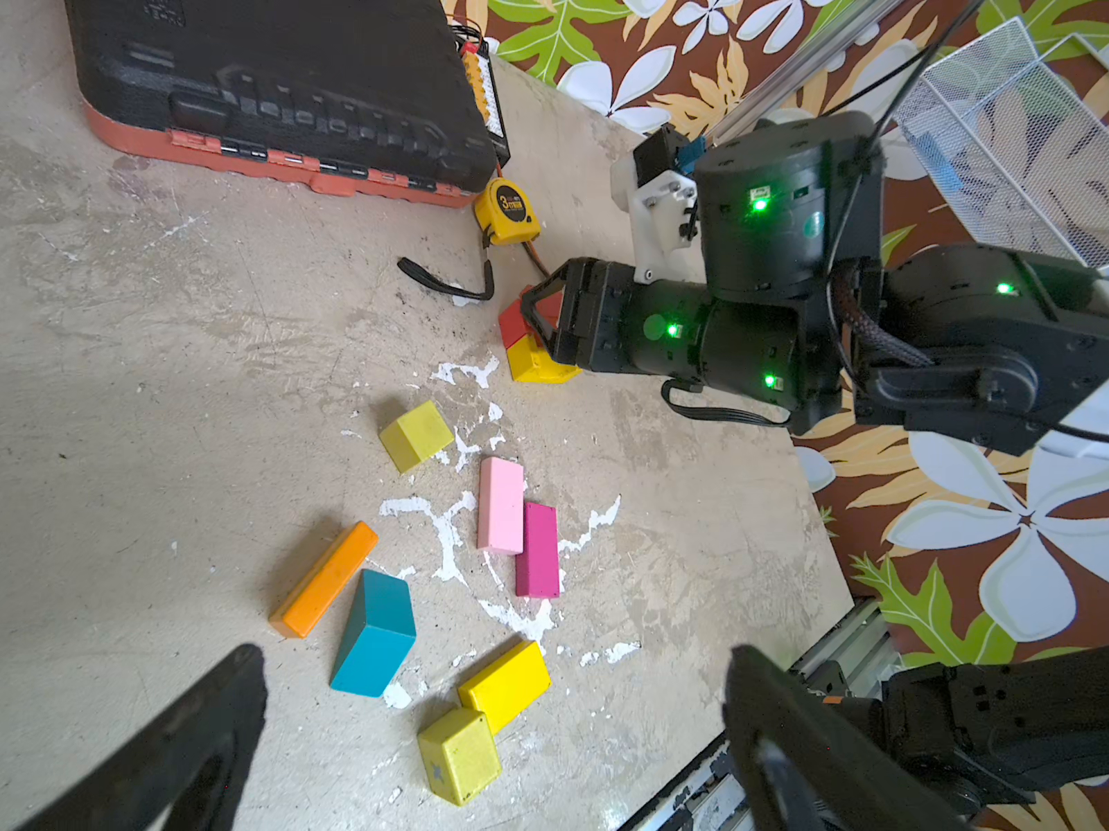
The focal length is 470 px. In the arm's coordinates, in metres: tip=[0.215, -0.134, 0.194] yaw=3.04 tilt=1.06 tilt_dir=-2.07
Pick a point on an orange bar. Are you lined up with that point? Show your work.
Orange bar: pixel (306, 604)
Where the gripper would land if lowered straight down: (276, 673)
Gap right in the image: about 0.002 m
Gap up in the image: about 0.027 m
Image right, in the arm's axes = (cos(yaw), sin(yaw)) = (cos(3.04), sin(3.04)) = (-0.995, 0.101)
Image up, in the arm's axes = (-sin(yaw), cos(yaw)) = (-0.101, -0.995)
Move = gap right * image right + gap up * image up = 0.002 * (-0.995, 0.101) + 0.027 * (-0.101, -0.995) = (-0.005, -0.027) m
New position = tip + move = (0.215, -0.134) + (-0.005, -0.027) = (0.210, -0.161) m
Length of the move = sqrt((-0.005)^2 + (-0.027)^2) = 0.027 m
Lined up (within 0.02 m)? 0.027 >= 0.02, so no
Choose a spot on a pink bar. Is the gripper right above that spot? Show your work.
Pink bar: pixel (500, 474)
Where the gripper would land if lowered straight down: (276, 673)
Gap right in the image: about 0.127 m
Gap up in the image: about 0.115 m
Image right, in the arm's axes = (cos(yaw), sin(yaw)) = (cos(3.04), sin(3.04)) = (-0.995, 0.101)
Image up, in the arm's axes = (-sin(yaw), cos(yaw)) = (-0.101, -0.995)
Move = gap right * image right + gap up * image up = 0.127 * (-0.995, 0.101) + 0.115 * (-0.101, -0.995) = (-0.138, -0.102) m
New position = tip + move = (0.215, -0.134) + (-0.138, -0.102) = (0.077, -0.236) m
Length of the move = sqrt((-0.138)^2 + (-0.102)^2) = 0.172 m
Lined up (within 0.02 m)? 0.172 >= 0.02, so no
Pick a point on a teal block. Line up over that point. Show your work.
Teal block: pixel (376, 642)
Where the gripper would land if lowered straight down: (276, 673)
Gap right in the image: about 0.041 m
Gap up in the image: about 0.012 m
Image right, in the arm's axes = (cos(yaw), sin(yaw)) = (cos(3.04), sin(3.04)) = (-0.995, 0.101)
Image up, in the arm's axes = (-sin(yaw), cos(yaw)) = (-0.101, -0.995)
Move = gap right * image right + gap up * image up = 0.041 * (-0.995, 0.101) + 0.012 * (-0.101, -0.995) = (-0.042, -0.008) m
New position = tip + move = (0.215, -0.134) + (-0.042, -0.008) = (0.173, -0.142) m
Length of the move = sqrt((-0.042)^2 + (-0.008)^2) = 0.043 m
Lined up to begin with (within 0.02 m)? 0.043 >= 0.02, so no
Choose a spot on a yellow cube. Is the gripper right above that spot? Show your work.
Yellow cube: pixel (459, 751)
Where the gripper would land if lowered straight down: (276, 673)
Gap right in the image: about 0.091 m
Gap up in the image: about -0.036 m
Image right, in the arm's axes = (cos(yaw), sin(yaw)) = (cos(3.04), sin(3.04)) = (-0.995, 0.101)
Image up, in the arm's axes = (-sin(yaw), cos(yaw)) = (-0.101, -0.995)
Move = gap right * image right + gap up * image up = 0.091 * (-0.995, 0.101) + (-0.036) * (-0.101, -0.995) = (-0.087, 0.045) m
New position = tip + move = (0.215, -0.134) + (-0.087, 0.045) = (0.128, -0.089) m
Length of the move = sqrt((-0.087)^2 + 0.045^2) = 0.098 m
Lined up (within 0.02 m)? 0.098 >= 0.02, so no
